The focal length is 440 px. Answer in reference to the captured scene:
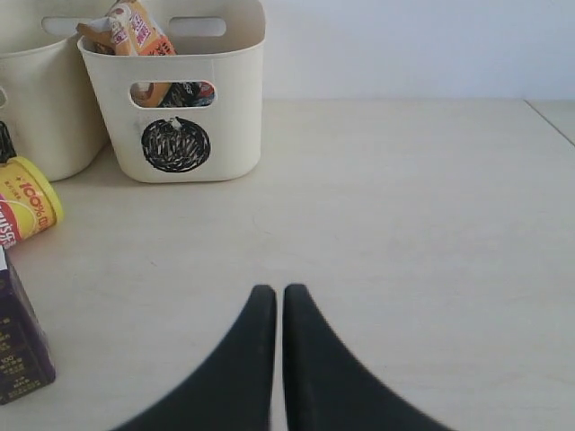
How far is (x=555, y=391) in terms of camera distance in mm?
288

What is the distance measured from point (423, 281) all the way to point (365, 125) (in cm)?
29.0

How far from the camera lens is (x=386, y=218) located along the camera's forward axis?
434mm

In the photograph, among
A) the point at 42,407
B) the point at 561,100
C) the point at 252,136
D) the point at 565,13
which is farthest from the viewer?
the point at 561,100

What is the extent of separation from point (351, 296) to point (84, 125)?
335 mm

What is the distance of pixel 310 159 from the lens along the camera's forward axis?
527mm

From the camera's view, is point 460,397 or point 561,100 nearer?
point 460,397

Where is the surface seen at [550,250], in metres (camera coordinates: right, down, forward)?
(0.234, 0.047, 0.397)

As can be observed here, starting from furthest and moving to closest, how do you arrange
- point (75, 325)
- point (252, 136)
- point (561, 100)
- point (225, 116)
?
1. point (561, 100)
2. point (252, 136)
3. point (225, 116)
4. point (75, 325)

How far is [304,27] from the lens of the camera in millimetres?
607

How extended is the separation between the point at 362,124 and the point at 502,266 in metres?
0.284

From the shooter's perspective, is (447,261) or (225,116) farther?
(225,116)

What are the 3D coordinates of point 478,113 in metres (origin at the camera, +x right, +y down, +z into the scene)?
(0.271, -0.117, 0.628)

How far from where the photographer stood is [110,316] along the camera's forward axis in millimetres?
338

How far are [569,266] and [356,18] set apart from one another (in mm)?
399

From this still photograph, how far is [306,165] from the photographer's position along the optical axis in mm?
516

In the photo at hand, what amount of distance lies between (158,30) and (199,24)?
104mm

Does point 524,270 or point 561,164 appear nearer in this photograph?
point 524,270

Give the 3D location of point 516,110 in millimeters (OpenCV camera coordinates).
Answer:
(327, -122, 636)

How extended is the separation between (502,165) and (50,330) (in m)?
0.481

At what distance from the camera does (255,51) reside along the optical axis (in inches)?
16.11

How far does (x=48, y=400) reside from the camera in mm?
284

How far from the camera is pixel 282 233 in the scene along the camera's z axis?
1.367ft
